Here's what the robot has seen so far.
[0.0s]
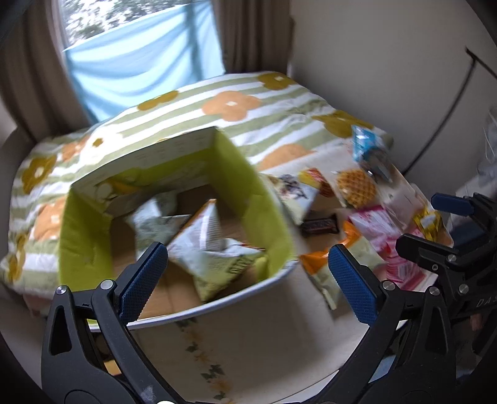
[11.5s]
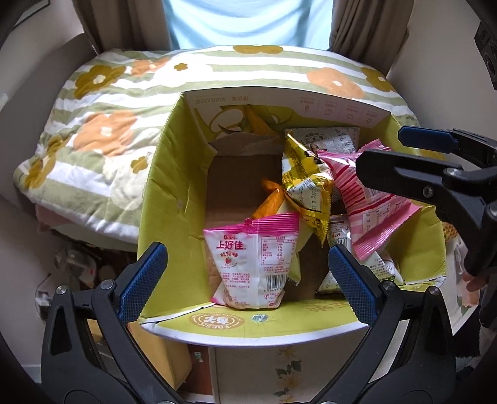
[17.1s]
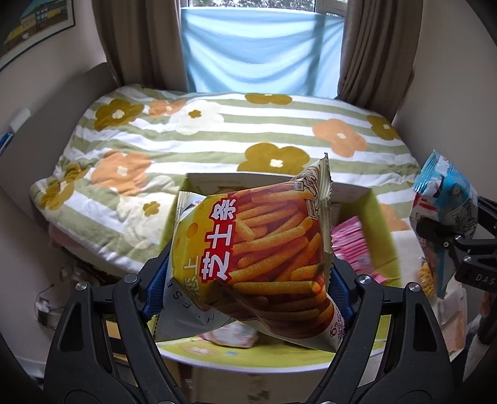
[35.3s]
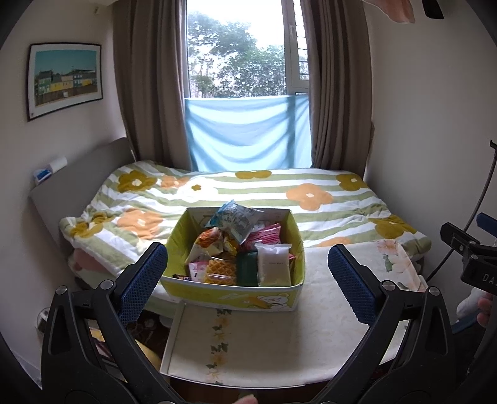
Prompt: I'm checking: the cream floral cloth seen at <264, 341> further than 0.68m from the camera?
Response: No.

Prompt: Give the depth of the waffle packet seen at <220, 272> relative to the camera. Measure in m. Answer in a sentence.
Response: The waffle packet seen at <220, 272> sits 0.411m from the camera.

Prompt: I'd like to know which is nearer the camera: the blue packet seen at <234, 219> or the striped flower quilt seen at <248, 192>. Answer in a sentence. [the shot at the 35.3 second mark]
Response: Looking at the blue packet seen at <234, 219> and the striped flower quilt seen at <248, 192>, the camera sits closer to the blue packet.

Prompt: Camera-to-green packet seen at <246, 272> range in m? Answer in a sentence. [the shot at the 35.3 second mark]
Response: The green packet seen at <246, 272> sits 0.404m from the camera.

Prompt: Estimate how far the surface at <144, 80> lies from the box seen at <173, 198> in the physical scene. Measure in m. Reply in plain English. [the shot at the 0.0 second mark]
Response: Straight-line distance, the box seen at <173, 198> to the surface at <144, 80>: 1.260m.

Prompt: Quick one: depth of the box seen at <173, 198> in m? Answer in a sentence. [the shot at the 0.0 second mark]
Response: The camera is separated from the box seen at <173, 198> by 0.343m.

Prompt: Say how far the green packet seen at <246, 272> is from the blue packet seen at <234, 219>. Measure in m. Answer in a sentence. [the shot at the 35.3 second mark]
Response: The segment joining the green packet seen at <246, 272> and the blue packet seen at <234, 219> has a length of 0.132m.

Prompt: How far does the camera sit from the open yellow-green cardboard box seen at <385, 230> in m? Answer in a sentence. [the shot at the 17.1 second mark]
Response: The z-distance from the camera to the open yellow-green cardboard box seen at <385, 230> is 0.237m.

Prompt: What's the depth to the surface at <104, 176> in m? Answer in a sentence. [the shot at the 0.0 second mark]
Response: The range from the camera to the surface at <104, 176> is 0.277m.

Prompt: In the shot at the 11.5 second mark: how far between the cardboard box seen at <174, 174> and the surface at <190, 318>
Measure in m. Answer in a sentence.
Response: The surface at <190, 318> lies at a distance from the cardboard box seen at <174, 174> of about 0.148m.

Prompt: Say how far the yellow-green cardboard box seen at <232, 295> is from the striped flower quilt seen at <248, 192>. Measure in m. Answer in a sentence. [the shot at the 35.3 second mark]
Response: Measured in 3D, the distance from the yellow-green cardboard box seen at <232, 295> to the striped flower quilt seen at <248, 192> is 0.926m.

